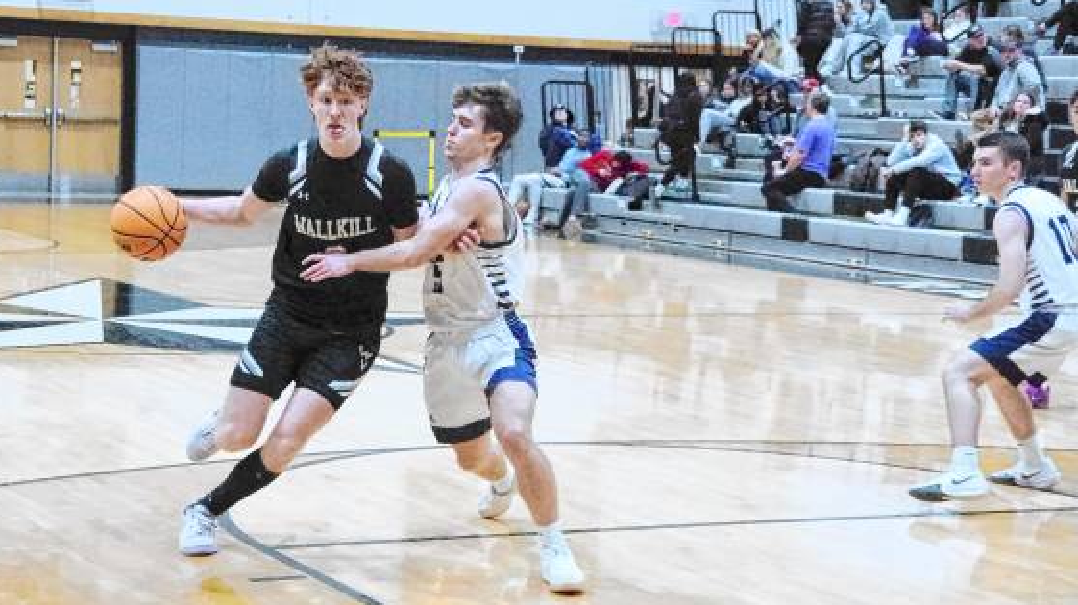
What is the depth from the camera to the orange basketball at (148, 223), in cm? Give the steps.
Edge pixels: (108, 222), (188, 222)
Physical span across the line of sight ≈ 26.4 cm
Apparent span = 188 - 108 = 80 px
Focal length ≈ 1720 px
Depth = focal length · physical span / apparent span = 1720 · 26.4 / 80 = 567.6 cm
